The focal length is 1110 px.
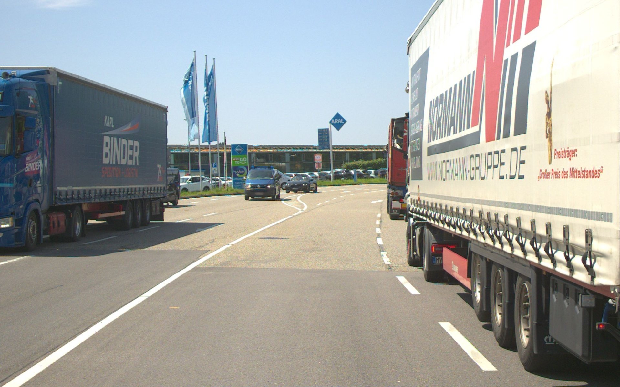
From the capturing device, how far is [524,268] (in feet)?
29.1

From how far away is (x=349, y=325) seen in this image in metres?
11.7

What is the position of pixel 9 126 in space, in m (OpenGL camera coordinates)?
(-6.62, 1.39, -24.52)

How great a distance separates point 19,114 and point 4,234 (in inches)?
95.8

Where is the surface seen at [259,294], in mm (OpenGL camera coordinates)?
(-665, -1423, -15075)

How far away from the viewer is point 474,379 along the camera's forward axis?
8.61 meters

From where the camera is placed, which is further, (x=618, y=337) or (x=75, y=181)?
(x=75, y=181)

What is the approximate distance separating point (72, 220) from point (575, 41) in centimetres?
2045

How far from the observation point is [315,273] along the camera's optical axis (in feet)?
61.3

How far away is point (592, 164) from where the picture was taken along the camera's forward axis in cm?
638

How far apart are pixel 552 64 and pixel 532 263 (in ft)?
5.60

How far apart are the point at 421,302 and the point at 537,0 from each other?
263 inches

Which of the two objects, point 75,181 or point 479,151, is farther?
point 75,181

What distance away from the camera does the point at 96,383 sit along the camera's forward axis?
27.6ft

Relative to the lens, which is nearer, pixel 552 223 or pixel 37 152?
pixel 552 223

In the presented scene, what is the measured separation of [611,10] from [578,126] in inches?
40.4

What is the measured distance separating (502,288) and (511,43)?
2.35m

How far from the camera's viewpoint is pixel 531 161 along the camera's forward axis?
807cm

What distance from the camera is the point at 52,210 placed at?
2404 cm

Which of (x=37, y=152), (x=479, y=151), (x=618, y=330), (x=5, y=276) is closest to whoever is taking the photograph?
(x=618, y=330)

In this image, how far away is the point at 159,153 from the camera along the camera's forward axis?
1389 inches

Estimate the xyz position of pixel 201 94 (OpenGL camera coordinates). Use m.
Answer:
(-7.54, 6.73, -78.31)

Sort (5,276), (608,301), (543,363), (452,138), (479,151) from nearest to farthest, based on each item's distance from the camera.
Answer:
(608,301), (543,363), (479,151), (452,138), (5,276)
